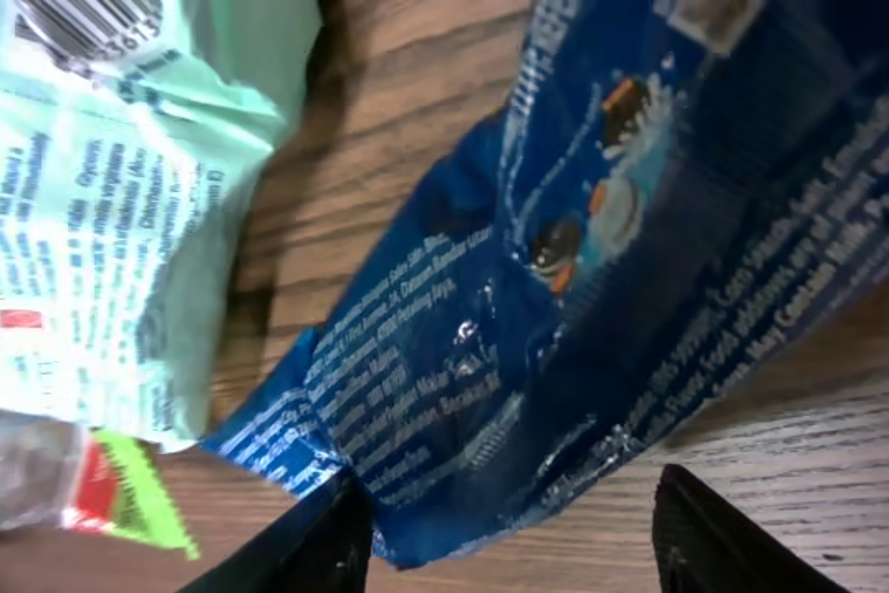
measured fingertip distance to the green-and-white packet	8.1 centimetres
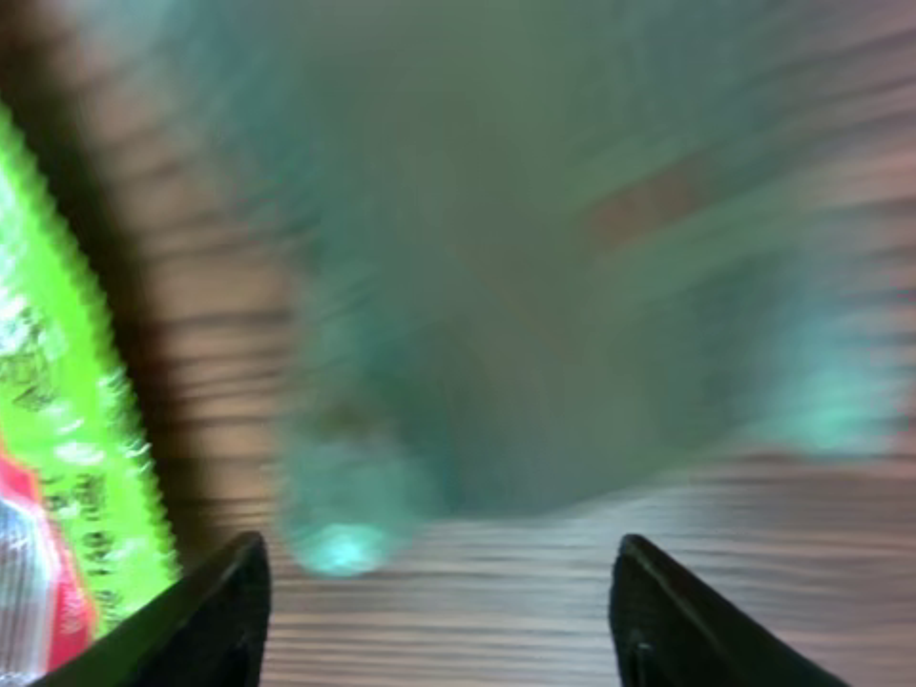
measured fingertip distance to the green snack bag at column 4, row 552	9.7 centimetres
